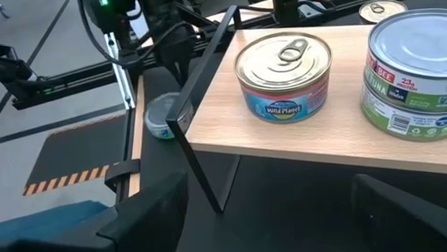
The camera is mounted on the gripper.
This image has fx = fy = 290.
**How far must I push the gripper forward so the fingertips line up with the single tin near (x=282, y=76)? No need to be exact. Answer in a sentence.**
I'd say 145mm.

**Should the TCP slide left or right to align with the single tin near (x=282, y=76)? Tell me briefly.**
Right!

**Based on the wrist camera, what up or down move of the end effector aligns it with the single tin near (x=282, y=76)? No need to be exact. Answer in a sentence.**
Moving 17mm up aligns it.

